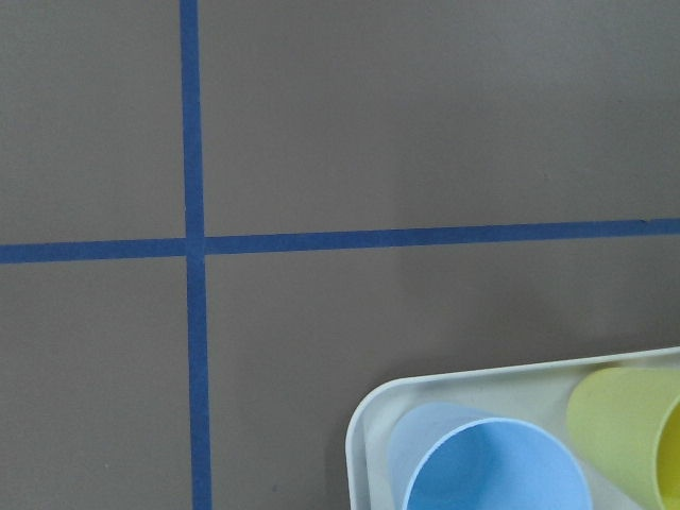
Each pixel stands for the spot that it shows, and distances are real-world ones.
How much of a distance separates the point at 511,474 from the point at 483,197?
149 millimetres

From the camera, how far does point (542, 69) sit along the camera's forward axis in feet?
0.981

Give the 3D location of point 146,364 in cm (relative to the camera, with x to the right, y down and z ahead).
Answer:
(-10.3, 5.7, 26.1)

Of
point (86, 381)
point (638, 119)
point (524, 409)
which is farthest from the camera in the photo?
point (638, 119)

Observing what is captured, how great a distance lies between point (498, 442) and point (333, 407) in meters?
0.087

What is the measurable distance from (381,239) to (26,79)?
21.3cm

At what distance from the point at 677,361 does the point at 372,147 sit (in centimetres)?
22.0

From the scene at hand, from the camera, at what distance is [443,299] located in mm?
281

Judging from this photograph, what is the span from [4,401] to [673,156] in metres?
0.404

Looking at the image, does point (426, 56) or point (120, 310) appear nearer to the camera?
point (120, 310)

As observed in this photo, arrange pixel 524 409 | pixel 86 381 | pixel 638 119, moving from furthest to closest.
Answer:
pixel 638 119, pixel 524 409, pixel 86 381

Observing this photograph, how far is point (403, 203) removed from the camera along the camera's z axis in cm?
28.3

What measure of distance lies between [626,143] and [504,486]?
213 millimetres

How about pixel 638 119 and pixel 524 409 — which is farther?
pixel 638 119

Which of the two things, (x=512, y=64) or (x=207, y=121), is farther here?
(x=512, y=64)

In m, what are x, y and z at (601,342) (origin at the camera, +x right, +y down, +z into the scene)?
(0.153, 0.050, 0.289)

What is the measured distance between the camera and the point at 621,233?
0.295m

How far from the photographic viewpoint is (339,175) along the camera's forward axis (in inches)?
11.04

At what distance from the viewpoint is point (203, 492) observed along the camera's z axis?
0.259m

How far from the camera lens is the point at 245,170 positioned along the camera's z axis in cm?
27.5

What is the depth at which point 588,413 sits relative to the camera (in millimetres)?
255

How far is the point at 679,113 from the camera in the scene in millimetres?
306

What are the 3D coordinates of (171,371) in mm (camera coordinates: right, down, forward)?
(-90, 60, 262)
